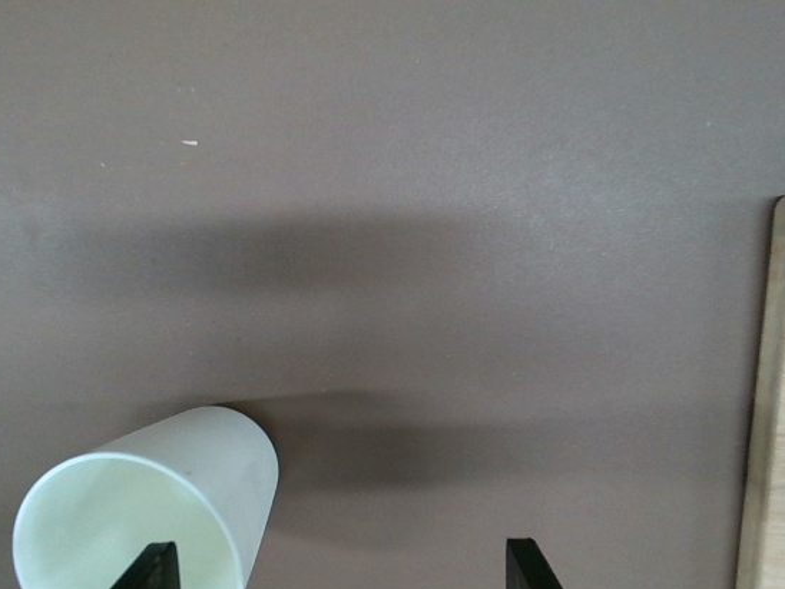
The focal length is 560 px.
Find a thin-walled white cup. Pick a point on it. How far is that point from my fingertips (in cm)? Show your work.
Where the fingertips would meet: at (342, 548), depth ≈ 16.4 cm
Thin-walled white cup: at (189, 480), depth ≈ 16.7 cm
Forward = object depth - fingertip depth = 16.7 - 16.4 = 0.3 cm
Right of the fingertips ≈ -4.6 cm
Down from the fingertips ≈ -1.9 cm
Total distance = √(forward² + right² + down²) = √(0.3² + (-4.6)² + (-1.9)²) = 5.0 cm
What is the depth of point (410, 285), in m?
0.227
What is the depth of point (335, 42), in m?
0.212
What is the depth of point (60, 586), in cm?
18.5
